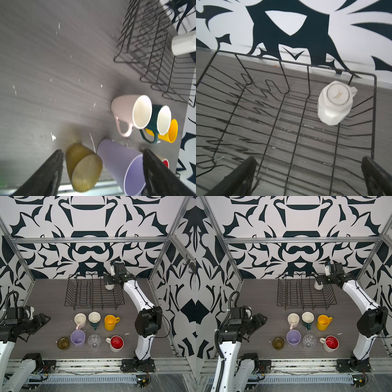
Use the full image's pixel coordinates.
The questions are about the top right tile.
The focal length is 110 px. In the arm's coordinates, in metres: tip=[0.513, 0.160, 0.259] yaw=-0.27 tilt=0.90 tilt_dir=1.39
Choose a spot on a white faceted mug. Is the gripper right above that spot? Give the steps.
White faceted mug: pixel (335, 105)
Going straight down, the gripper lands at: (317, 154)
Error right in the picture ≈ 0.043 m
Error up in the picture ≈ 0.085 m
Picture right, in the arm's axes = (cos(yaw), sin(yaw)) = (cos(-0.27), sin(-0.27)) = (0.964, -0.267)
Picture up, in the arm's axes = (-sin(yaw), cos(yaw)) = (0.267, 0.964)
Move = error right × picture right + error up × picture up = 0.043 × (0.964, -0.267) + 0.085 × (0.267, 0.964) = (0.064, 0.070) m
Target = tip + move = (0.513, 0.160) + (0.064, 0.070) = (0.577, 0.230) m
Length of the move = √(0.064² + 0.070²) = 0.095 m
Lined up (within 0.02 m)? 0.095 ≥ 0.02, so no
